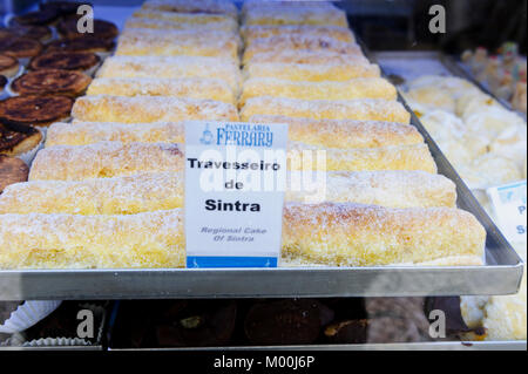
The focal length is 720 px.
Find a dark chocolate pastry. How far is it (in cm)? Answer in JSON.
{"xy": [286, 321], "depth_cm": 48.8}
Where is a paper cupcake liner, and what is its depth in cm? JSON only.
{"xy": [73, 340], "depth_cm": 47.0}
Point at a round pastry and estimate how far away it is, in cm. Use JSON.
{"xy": [51, 82], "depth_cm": 60.0}
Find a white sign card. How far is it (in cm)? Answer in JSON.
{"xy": [234, 194], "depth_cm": 39.0}
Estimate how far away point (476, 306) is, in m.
0.532
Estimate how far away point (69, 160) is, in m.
0.483
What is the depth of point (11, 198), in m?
0.449
